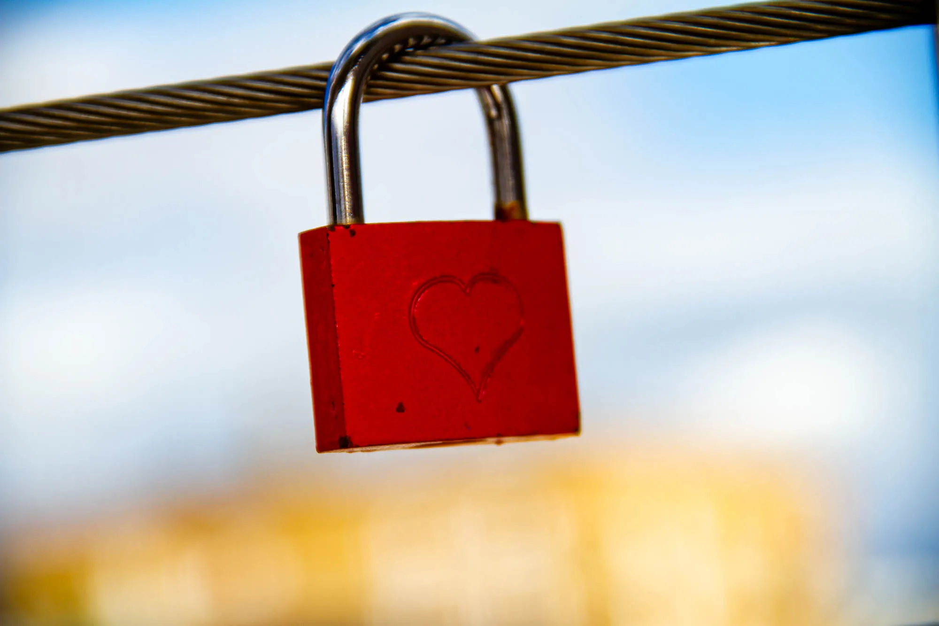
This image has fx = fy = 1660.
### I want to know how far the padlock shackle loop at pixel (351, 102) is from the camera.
approx. 25.7 centimetres

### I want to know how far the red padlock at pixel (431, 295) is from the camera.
approx. 25.4 centimetres

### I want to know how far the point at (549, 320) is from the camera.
approx. 26.2 centimetres

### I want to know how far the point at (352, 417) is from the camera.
approx. 24.3 centimetres

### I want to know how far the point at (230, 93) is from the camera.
approx. 25.0 centimetres

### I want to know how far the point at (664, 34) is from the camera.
approx. 24.4 centimetres

